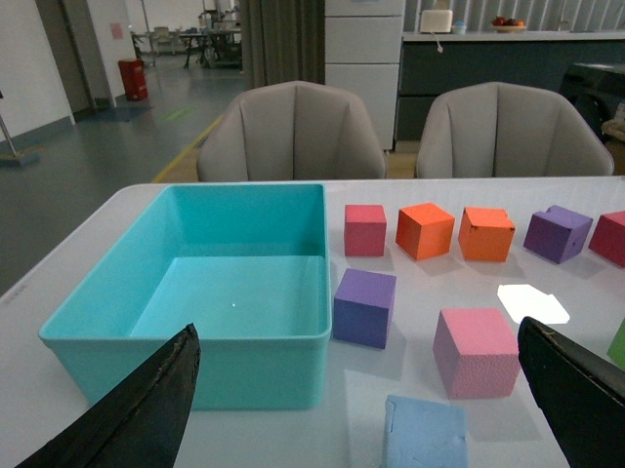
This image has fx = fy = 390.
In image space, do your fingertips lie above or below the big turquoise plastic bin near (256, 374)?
In the image, the fingertips are above the big turquoise plastic bin near (256, 374).
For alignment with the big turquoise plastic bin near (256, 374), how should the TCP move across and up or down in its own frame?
Go 6 cm to the left and 19 cm down.
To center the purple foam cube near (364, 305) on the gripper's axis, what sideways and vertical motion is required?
To line the gripper up with the purple foam cube near (364, 305) in its own frame, it should move 4 cm to the right and 19 cm down.
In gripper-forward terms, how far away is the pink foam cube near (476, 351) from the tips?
17 cm ahead.
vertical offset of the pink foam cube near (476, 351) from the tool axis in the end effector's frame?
The gripper's vertical error to the pink foam cube near (476, 351), expressed in its own frame, is 19 cm down.
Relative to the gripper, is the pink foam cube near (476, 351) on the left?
nope
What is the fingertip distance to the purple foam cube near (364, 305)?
About 30 cm.
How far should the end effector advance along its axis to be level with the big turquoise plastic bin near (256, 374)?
15 cm from the fingertips.
